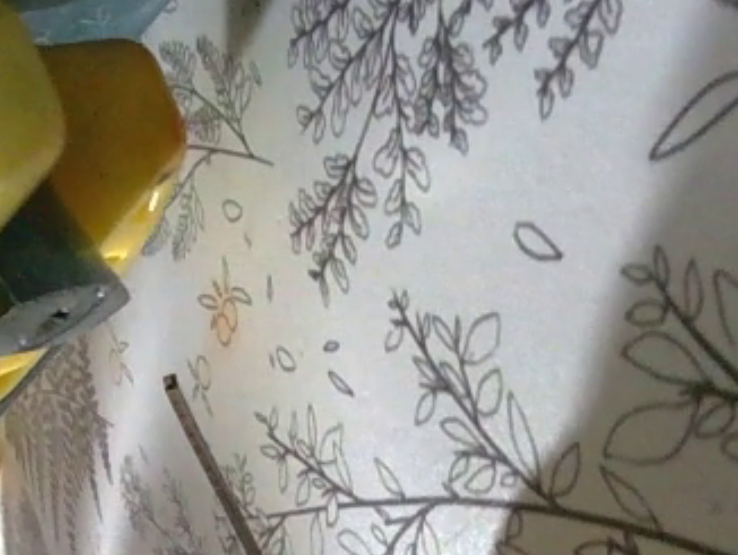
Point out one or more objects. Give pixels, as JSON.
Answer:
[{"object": "key", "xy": [241, 528]}, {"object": "padlock", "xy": [41, 297]}]

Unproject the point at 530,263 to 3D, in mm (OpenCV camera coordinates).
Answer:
(13, -1, 75)

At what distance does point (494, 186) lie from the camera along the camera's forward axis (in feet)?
0.255

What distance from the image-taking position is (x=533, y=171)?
7.4 cm

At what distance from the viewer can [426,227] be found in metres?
0.087

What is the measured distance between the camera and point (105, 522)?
21.2 cm

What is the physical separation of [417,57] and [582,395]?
0.117 feet

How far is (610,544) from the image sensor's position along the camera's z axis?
0.070m

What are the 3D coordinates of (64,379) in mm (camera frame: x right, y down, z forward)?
(-82, 27, 231)

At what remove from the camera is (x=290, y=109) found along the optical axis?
0.108 meters

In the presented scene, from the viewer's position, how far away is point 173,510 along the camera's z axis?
0.164m

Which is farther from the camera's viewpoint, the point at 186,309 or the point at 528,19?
the point at 186,309

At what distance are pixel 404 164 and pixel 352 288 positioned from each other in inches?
0.67

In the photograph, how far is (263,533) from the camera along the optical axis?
0.421 ft

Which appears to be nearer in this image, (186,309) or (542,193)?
(542,193)

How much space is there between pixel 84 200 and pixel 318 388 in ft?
0.117

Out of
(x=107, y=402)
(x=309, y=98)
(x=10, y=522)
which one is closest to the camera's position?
(x=309, y=98)

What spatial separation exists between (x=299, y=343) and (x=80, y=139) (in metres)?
0.036
